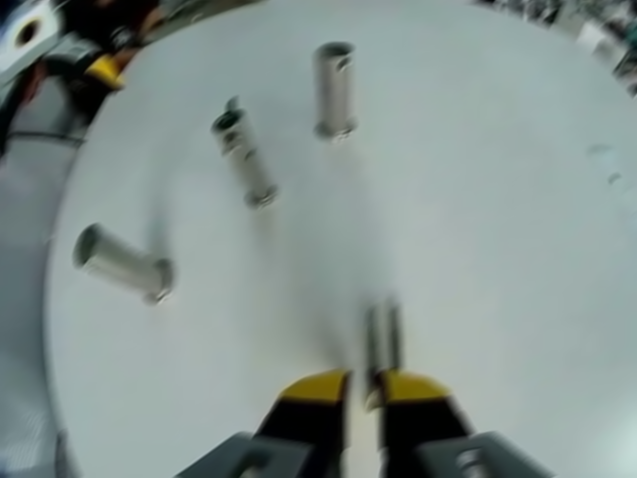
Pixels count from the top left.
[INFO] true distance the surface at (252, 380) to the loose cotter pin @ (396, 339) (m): 0.075
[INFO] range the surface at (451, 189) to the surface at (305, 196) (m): 0.090
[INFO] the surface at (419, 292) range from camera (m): 0.130
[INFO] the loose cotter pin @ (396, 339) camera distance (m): 0.121
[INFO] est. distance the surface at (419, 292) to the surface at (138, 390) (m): 0.178
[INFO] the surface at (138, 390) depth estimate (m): 0.120
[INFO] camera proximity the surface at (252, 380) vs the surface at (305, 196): surface at (252, 380)
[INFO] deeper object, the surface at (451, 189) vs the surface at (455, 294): surface at (451, 189)
